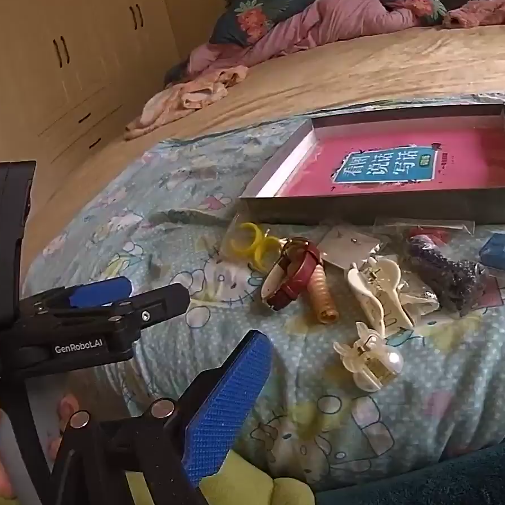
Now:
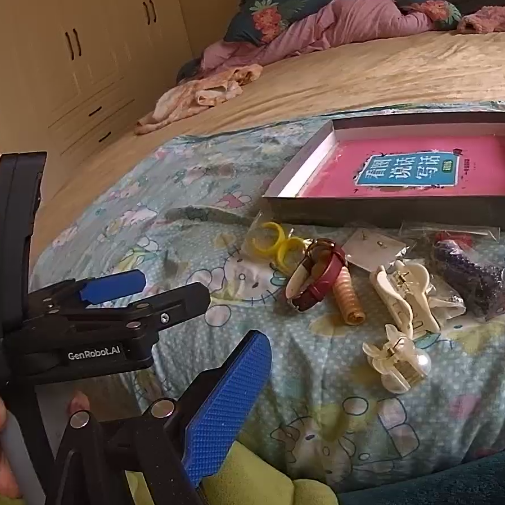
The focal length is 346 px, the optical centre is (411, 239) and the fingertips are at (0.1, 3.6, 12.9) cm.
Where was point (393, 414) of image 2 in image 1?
[366, 413]
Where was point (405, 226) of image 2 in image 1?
[379, 222]
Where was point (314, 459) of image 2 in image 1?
[293, 458]
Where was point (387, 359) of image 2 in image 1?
[358, 357]
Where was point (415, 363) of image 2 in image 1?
[386, 361]
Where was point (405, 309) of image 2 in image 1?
[376, 306]
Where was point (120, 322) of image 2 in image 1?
[103, 317]
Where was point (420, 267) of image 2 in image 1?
[392, 264]
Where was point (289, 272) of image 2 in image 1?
[266, 272]
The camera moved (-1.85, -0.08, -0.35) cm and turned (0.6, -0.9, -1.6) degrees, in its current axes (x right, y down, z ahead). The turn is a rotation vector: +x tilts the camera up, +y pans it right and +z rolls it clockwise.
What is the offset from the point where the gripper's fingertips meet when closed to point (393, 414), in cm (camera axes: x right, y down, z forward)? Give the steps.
In image 1: (366, 413)
Lens distortion: too large to triangulate
Depth ≈ 22.1 cm
Right of the camera ≈ -1.3 cm
Down from the camera ≈ 12.3 cm
From the fingertips = (right, down, depth) − fingertips = (-1.3, 12.3, 22.1) − (0.1, 3.6, 12.9) = (-1.4, 8.7, 9.2) cm
Between the fingers? no
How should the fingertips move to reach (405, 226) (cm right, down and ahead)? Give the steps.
In image 1: (379, 222)
Lens distortion: small
Corrected for the turn = (379, 222) rotated by (-0.6, 0.9, 1.6) degrees = (385, 225)
Parallax in x = 385 − 405 = -20 px
Pixels from centre = 385 − 411 = -26 px
Depth = (focal length × move right − pixels from centre × move ahead) ÷ parallax = (346 × (-1.85) − (-26) × (-0.35)) ÷ (-20) = (-640.1 − 9.1) ÷ (-20) = -649.2 ÷ (-20) = 32.5 cm
Right of the camera = (x − centre x) × depth ÷ focal length = (405 − 411) × 32.5 ÷ 346 = -0.6 cm
Down from the camera = (y − centre y) × depth ÷ focal length = (226 − 239) × 32.5 ÷ 346 = -1.2 cm
From the fingertips = (right, down, depth) − fingertips = (-0.6, -1.2, 32.5) − (0.1, 3.6, 12.9) = (-0.7, -4.8, 19.6) cm
Between the fingers? no
